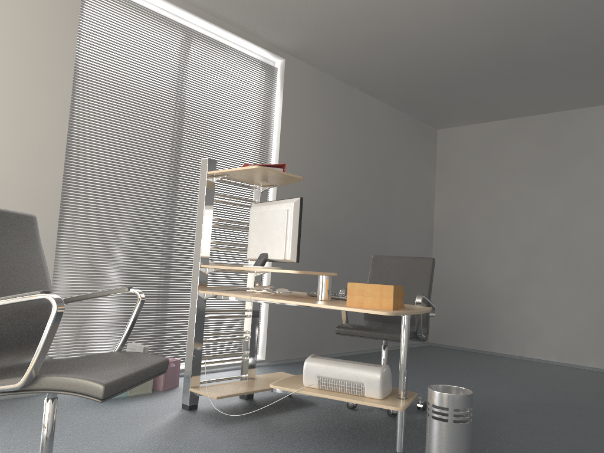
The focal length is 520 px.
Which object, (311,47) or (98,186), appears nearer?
(98,186)

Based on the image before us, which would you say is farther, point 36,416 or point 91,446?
point 36,416

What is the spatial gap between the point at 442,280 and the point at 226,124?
3918mm

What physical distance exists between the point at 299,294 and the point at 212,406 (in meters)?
0.90

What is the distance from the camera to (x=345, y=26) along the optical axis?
448 cm

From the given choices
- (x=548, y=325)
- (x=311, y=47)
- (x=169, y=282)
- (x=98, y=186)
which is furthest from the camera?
(x=548, y=325)

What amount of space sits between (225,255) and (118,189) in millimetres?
1139

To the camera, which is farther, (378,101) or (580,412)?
(378,101)

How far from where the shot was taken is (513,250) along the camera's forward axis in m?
6.50

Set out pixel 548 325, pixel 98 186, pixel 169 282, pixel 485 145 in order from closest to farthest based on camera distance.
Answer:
pixel 98 186
pixel 169 282
pixel 548 325
pixel 485 145

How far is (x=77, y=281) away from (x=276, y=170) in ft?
5.44

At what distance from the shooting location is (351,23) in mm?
4416

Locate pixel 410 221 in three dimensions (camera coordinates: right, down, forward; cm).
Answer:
(142, -7, 681)

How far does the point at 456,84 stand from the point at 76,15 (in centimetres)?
381

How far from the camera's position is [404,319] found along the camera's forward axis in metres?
2.66

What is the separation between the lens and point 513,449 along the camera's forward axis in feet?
9.26

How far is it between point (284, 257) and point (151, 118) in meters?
1.83

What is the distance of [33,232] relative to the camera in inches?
80.2

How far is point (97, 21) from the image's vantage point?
374cm

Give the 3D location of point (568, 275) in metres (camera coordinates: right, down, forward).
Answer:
(3.08, 0.56, 6.05)

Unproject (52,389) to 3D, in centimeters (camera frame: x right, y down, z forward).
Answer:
(-72, 47, 150)

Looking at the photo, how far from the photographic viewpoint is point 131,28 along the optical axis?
12.9 ft

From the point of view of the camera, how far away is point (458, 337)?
6851 mm
